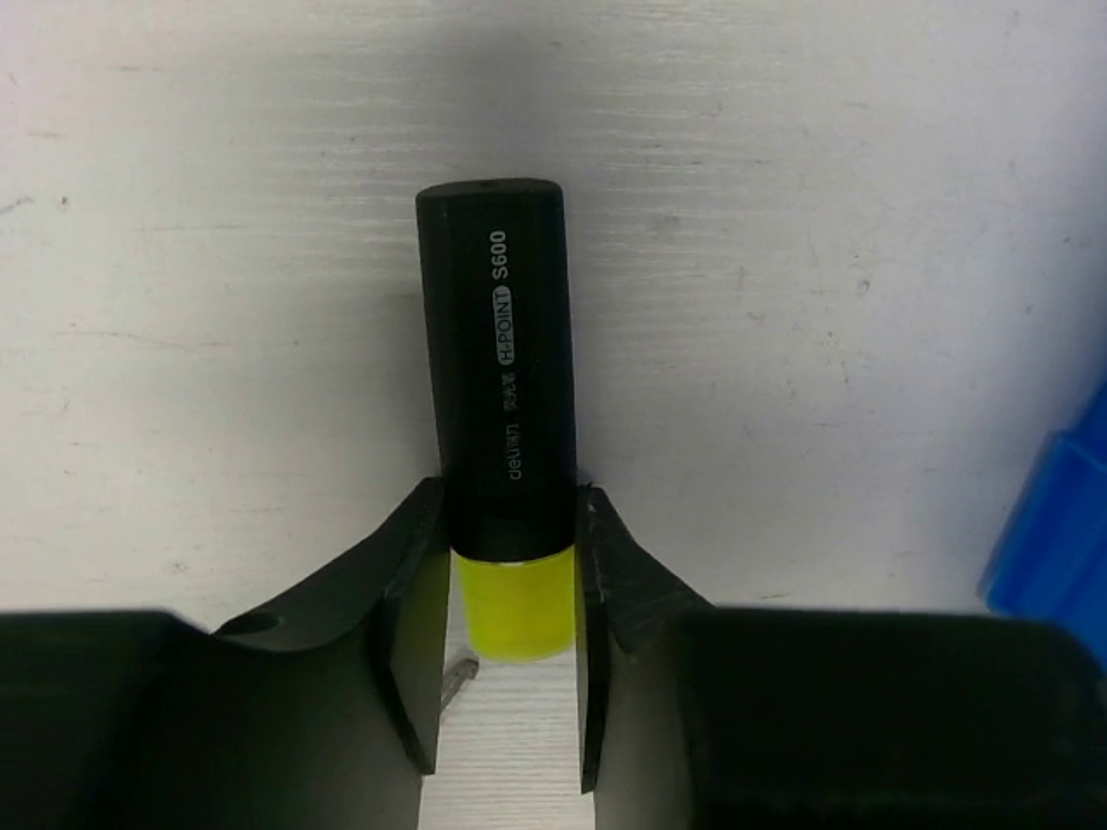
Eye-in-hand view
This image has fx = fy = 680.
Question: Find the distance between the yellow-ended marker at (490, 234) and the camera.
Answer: 111 mm

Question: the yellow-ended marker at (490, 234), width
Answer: 26 mm

